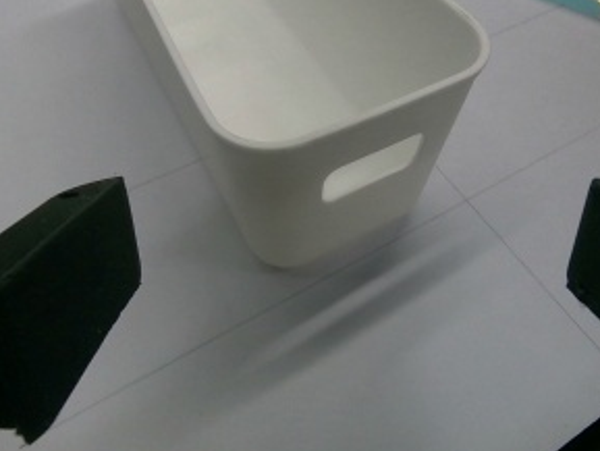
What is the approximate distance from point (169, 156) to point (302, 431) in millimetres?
154

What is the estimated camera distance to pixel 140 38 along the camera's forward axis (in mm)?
282

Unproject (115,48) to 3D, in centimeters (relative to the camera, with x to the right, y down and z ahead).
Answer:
(-11.6, -11.2, 29.2)

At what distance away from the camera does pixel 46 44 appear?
0.971ft

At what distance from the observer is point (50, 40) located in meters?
0.297

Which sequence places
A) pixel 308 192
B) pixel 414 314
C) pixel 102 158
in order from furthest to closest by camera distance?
1. pixel 102 158
2. pixel 414 314
3. pixel 308 192

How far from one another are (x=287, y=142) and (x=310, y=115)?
5.40 inches

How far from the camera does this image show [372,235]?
0.217m

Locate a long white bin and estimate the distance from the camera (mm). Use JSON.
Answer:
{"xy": [300, 98], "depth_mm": 263}

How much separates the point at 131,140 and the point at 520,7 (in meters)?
0.270

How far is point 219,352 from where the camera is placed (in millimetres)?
192

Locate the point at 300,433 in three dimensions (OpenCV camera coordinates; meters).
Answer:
(0.000, 0.081, 0.174)

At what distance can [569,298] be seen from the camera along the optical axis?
197 millimetres

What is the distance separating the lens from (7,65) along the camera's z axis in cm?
28.7

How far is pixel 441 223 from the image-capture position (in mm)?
220

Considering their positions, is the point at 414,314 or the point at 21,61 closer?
the point at 414,314

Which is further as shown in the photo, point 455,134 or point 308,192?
point 455,134

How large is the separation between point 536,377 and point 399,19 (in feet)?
0.521
